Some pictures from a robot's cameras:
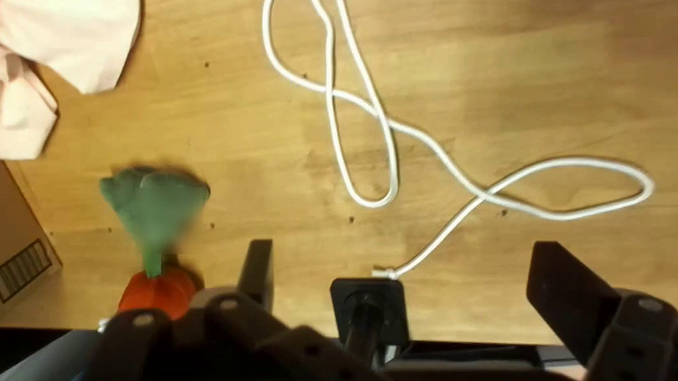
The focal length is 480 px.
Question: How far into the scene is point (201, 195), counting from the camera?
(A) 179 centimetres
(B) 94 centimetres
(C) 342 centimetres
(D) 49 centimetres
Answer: (D) 49 centimetres

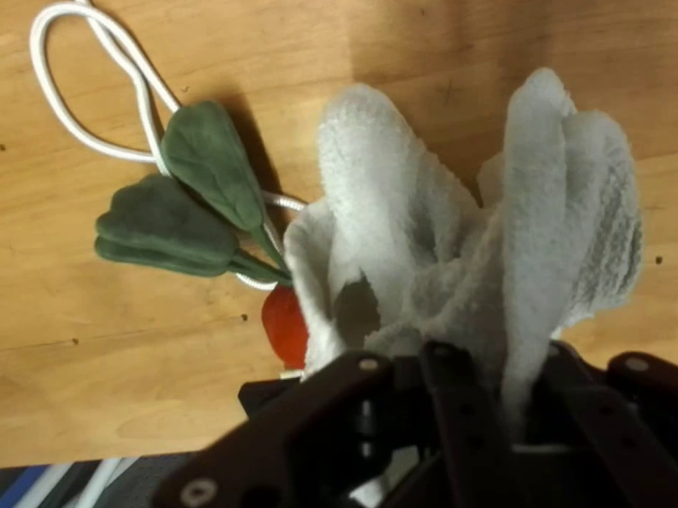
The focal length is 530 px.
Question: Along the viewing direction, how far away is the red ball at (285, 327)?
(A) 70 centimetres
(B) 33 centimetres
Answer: (B) 33 centimetres

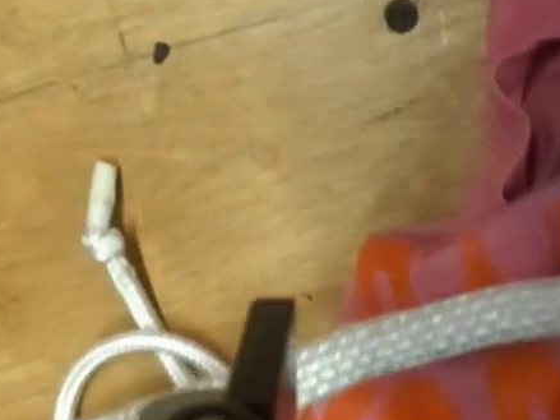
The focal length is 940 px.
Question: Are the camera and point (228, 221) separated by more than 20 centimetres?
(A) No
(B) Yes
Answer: (B) Yes

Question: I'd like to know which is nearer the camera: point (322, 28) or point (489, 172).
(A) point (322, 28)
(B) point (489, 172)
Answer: (B) point (489, 172)

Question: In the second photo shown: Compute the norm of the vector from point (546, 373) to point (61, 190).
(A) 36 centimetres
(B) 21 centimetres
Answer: (A) 36 centimetres

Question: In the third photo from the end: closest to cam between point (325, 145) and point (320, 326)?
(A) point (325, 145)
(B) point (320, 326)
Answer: (A) point (325, 145)

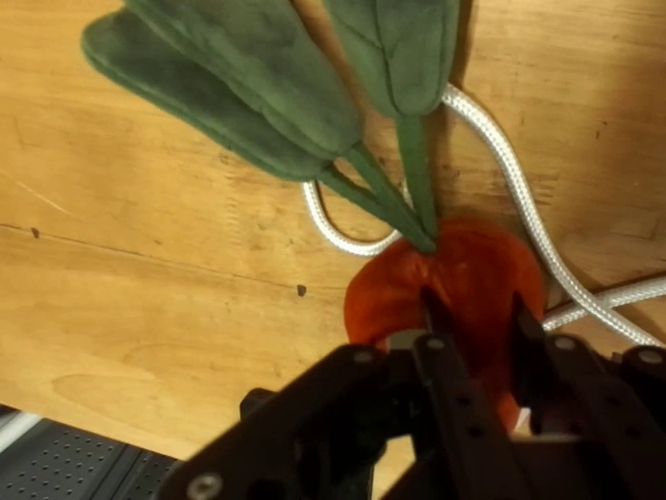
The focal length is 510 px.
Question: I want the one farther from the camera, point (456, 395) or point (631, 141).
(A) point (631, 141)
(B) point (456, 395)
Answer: (A) point (631, 141)

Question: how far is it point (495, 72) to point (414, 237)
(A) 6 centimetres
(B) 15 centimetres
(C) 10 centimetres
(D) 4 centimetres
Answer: (A) 6 centimetres

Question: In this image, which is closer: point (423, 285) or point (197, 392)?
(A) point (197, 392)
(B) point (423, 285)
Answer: (B) point (423, 285)

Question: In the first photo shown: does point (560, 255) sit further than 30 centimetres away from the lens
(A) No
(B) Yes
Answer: (A) No

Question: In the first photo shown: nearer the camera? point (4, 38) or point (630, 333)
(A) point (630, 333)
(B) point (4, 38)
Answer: (A) point (630, 333)

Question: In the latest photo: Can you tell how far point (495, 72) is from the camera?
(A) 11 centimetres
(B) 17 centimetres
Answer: (B) 17 centimetres

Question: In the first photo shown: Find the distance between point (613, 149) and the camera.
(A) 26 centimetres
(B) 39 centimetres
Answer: (B) 39 centimetres

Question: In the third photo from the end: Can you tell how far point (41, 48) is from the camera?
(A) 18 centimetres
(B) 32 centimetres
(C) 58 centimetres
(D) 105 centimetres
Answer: (B) 32 centimetres

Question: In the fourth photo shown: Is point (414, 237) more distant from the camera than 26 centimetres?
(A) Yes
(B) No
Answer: (B) No

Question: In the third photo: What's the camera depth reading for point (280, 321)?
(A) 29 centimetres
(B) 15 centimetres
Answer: (B) 15 centimetres

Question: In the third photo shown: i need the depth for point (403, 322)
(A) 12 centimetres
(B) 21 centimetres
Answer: (B) 21 centimetres

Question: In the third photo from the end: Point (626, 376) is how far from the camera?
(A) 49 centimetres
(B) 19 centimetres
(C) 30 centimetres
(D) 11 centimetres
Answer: (D) 11 centimetres

